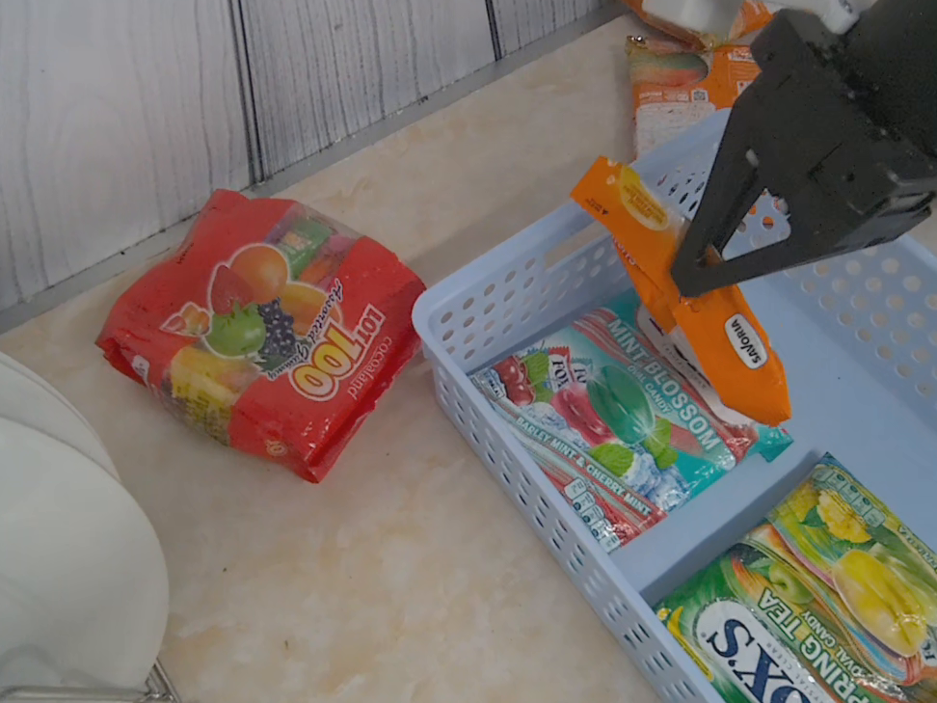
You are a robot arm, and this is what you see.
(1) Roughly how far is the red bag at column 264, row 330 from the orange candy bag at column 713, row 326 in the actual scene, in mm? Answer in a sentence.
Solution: The distance separating the red bag at column 264, row 330 and the orange candy bag at column 713, row 326 is roughly 236 mm.
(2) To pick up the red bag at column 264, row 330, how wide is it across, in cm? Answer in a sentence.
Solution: The span of the red bag at column 264, row 330 from edge to edge is 15.0 cm.
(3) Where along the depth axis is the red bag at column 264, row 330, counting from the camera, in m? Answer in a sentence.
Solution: The camera is separated from the red bag at column 264, row 330 by 0.371 m.
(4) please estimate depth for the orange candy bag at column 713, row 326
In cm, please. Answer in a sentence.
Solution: The orange candy bag at column 713, row 326 lies at roughly 28.8 cm from the camera.
